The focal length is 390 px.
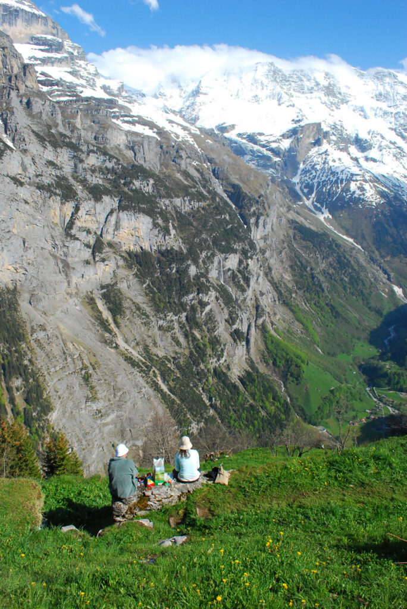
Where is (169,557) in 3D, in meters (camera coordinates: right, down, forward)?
(-0.90, 6.64, 10.12)

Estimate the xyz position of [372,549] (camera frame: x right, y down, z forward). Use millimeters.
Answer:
(4528, 6565, 10328)

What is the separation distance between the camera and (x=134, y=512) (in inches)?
599

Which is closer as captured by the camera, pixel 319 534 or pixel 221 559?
pixel 221 559

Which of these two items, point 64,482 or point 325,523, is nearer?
point 325,523

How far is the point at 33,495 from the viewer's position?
16359mm

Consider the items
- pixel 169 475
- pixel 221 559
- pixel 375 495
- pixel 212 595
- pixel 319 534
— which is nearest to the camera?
pixel 212 595

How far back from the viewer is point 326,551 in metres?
10.7

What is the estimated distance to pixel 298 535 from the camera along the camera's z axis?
1191 cm

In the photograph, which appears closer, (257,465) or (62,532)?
(62,532)

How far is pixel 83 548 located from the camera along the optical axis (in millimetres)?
12023

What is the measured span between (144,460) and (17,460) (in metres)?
29.8

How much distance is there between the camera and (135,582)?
8.77 m

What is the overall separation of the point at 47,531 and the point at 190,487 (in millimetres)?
5713

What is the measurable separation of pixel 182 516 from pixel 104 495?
6013 millimetres

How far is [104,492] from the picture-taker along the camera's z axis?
1941 cm

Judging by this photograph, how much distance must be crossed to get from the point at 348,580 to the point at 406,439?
13426mm

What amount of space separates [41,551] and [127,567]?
337 centimetres

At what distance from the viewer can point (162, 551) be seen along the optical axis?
1118cm

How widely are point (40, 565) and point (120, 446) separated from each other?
5.49 metres

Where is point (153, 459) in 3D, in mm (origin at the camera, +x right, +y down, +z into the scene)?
(-2214, 6906, 17203)

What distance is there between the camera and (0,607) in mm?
7664

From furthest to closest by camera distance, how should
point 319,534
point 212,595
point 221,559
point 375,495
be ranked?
point 375,495 > point 319,534 > point 221,559 > point 212,595
